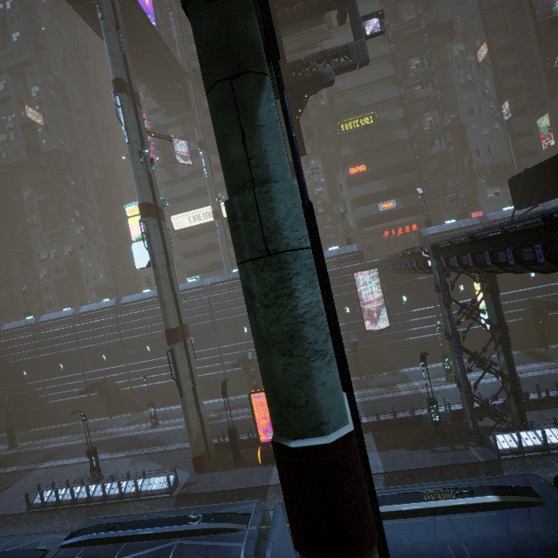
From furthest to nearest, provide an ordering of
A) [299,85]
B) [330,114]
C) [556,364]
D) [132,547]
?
[330,114]
[556,364]
[299,85]
[132,547]

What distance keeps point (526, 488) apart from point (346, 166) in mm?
38428

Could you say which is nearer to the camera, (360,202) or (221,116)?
(221,116)

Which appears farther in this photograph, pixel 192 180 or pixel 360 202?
pixel 192 180

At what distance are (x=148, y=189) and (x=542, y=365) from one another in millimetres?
35126

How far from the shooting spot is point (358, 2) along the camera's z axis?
3897 cm

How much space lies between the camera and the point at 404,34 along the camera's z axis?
4069cm

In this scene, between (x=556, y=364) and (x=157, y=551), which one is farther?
(x=556, y=364)

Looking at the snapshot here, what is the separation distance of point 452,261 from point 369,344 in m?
17.5

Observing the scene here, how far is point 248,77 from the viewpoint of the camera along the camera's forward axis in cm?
267

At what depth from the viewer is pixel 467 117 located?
39719 millimetres

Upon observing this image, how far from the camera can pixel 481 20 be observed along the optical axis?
1640 inches

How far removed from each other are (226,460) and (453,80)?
178 ft

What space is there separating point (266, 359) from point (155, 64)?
44337 mm

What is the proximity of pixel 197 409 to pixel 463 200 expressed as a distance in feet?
145

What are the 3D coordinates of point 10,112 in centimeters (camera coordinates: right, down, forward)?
(-4691, -2897, 4866)

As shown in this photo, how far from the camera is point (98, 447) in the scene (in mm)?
26609

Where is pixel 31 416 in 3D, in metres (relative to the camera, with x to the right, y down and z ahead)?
(-32.09, 17.83, 36.22)

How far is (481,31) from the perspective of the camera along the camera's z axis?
4166cm

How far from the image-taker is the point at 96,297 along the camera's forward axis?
5028 centimetres

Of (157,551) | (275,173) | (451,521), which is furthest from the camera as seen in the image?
(157,551)

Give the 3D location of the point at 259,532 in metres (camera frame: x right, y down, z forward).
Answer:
(-0.64, 8.28, 9.12)

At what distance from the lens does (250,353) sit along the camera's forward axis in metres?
27.4
